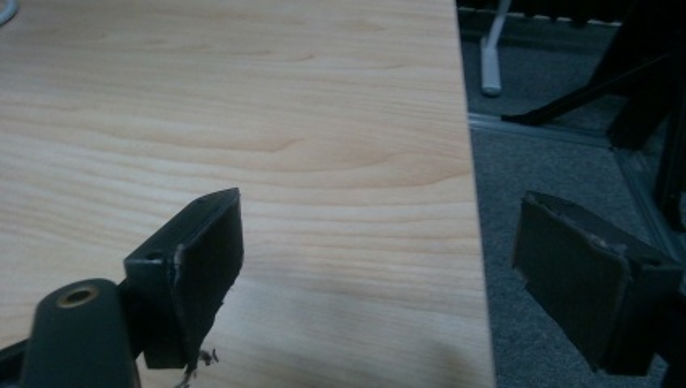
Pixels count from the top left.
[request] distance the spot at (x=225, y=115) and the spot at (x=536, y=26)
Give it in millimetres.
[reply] 1992
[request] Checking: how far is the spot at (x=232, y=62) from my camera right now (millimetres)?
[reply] 267
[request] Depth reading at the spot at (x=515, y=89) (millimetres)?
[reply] 1301
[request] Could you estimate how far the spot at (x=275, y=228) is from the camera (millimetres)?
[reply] 158
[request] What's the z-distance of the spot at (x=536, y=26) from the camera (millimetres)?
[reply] 1731
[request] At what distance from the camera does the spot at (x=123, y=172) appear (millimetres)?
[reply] 178
